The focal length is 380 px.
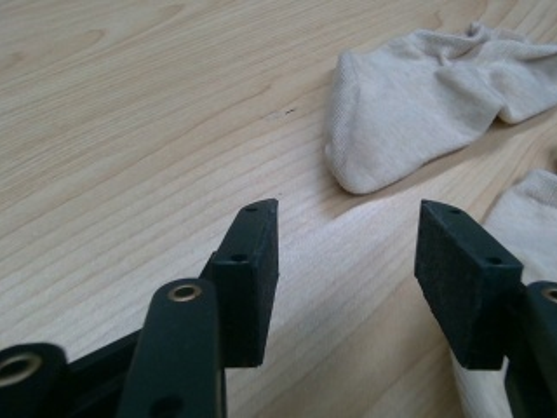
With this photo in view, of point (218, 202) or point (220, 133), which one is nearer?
point (218, 202)

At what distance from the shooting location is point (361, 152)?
0.542 feet

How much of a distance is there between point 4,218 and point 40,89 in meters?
0.076

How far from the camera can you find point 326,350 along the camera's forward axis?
0.125 metres

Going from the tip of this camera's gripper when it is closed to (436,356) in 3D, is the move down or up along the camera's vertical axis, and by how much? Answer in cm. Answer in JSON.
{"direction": "down", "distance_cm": 4.2}

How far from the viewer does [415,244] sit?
0.146 m

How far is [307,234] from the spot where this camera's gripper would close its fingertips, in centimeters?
3.8

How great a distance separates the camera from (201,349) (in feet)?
0.186

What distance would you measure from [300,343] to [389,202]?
2.73 inches

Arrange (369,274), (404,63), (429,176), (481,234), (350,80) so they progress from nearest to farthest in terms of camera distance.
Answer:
1. (481,234)
2. (369,274)
3. (429,176)
4. (350,80)
5. (404,63)

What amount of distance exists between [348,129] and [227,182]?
0.059 metres

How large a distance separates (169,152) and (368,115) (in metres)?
0.094

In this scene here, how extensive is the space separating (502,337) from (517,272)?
1.4 centimetres

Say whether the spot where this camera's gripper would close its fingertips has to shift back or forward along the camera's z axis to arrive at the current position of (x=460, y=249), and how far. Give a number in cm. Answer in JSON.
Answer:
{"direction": "back", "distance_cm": 3.8}

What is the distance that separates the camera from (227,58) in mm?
212

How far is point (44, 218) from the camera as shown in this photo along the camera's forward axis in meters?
0.155

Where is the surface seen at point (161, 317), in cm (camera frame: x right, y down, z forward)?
(-1.9, 1.8, 6.4)

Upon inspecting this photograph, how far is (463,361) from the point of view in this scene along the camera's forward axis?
73 mm

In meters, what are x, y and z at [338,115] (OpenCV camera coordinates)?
(0.028, -0.043, 0.172)

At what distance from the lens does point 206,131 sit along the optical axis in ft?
0.592

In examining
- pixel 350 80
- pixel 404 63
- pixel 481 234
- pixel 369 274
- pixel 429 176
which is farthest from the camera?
pixel 404 63

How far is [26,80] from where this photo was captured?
20.0 cm

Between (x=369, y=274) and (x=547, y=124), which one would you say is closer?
(x=369, y=274)

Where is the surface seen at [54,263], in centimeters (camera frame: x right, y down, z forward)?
(-8.1, 2.0, 14.4)

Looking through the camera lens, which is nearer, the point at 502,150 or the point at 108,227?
the point at 108,227

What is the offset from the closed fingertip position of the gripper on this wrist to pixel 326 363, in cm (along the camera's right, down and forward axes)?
(-0.4, 4.3, 1.0)

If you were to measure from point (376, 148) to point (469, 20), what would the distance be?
0.143 meters
